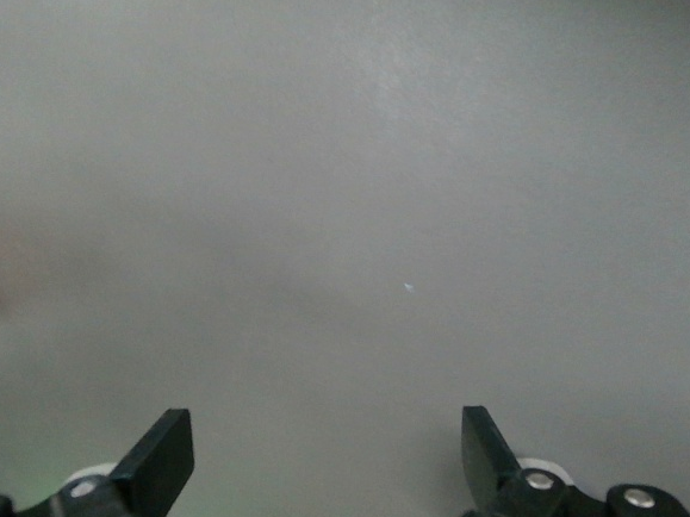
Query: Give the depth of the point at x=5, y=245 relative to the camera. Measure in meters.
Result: About 0.640 meters.
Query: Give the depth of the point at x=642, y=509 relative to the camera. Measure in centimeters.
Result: About 9.1 centimeters.
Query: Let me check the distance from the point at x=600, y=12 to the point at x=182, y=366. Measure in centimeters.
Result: About 51.7 centimeters.
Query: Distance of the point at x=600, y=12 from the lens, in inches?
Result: About 13.6 inches.
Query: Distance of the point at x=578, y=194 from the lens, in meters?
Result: About 0.356 meters.
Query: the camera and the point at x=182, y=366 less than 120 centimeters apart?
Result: Yes.
